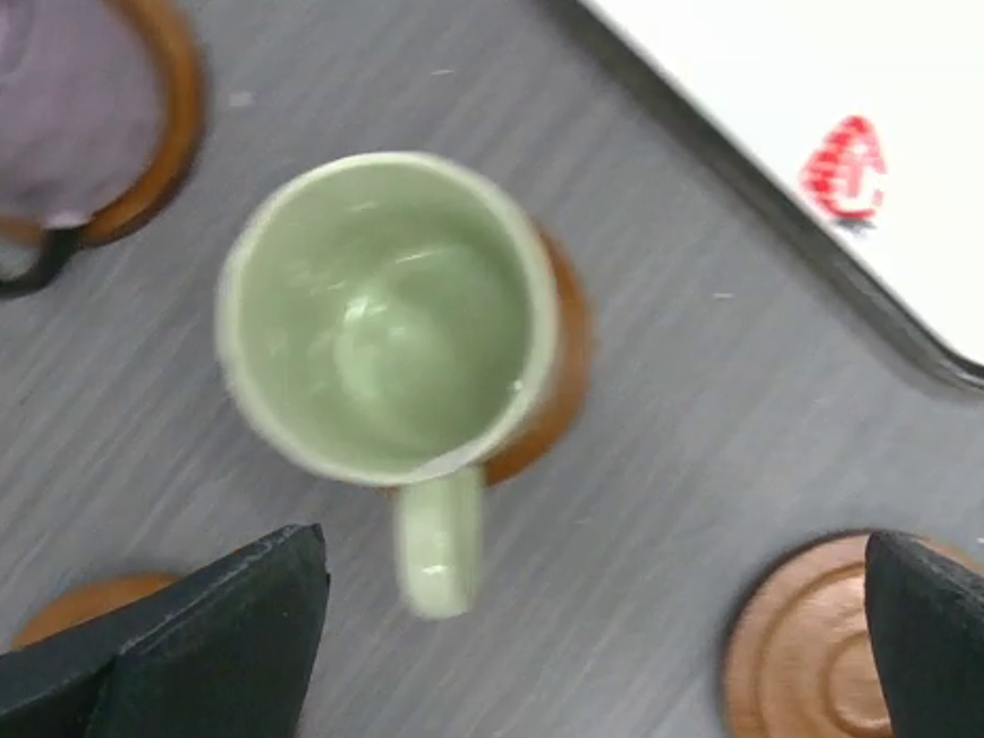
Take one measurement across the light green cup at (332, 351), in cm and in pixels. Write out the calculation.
Physical span ≈ 8.6 cm
Endpoints: (218, 310), (528, 422)
Span in pixels = sqrt((528 - 218)^2 + (422 - 310)^2) = 330 px
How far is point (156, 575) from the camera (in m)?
0.333
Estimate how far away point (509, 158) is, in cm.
33.9
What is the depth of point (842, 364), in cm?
33.6
